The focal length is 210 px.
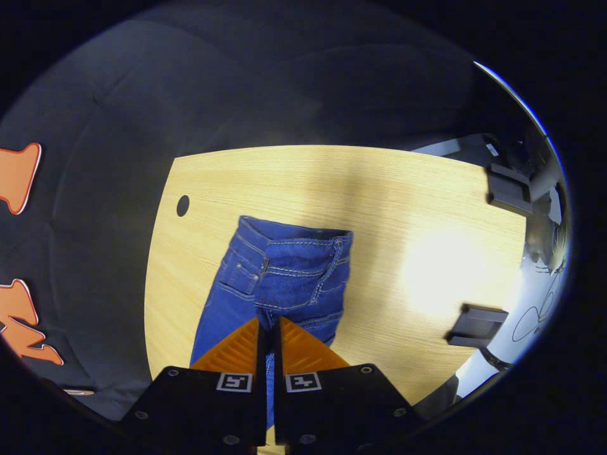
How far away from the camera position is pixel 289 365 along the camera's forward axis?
7.4 centimetres

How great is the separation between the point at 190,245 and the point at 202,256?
1.90 inches

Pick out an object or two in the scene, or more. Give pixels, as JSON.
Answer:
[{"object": "jeans", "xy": [289, 265]}]

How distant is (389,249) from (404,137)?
2.062ft

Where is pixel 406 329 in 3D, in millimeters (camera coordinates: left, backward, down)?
(-121, -177, 123)

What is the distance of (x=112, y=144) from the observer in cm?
25.3

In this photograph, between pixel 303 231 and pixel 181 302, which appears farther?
pixel 181 302

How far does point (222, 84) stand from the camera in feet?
1.211

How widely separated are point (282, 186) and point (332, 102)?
0.512 meters

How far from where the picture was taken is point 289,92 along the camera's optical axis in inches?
19.08

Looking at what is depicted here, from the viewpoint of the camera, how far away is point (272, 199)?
0.923 ft

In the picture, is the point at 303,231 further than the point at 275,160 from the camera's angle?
No

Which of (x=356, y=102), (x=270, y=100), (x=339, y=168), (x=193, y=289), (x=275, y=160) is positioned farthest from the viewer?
(x=356, y=102)

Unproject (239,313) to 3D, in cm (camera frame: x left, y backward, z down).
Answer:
(8.8, -25.9, 14.3)

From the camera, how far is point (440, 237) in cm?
18.3

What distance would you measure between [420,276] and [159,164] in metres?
0.589

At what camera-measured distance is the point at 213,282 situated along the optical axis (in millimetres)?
294

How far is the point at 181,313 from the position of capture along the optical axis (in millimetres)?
334
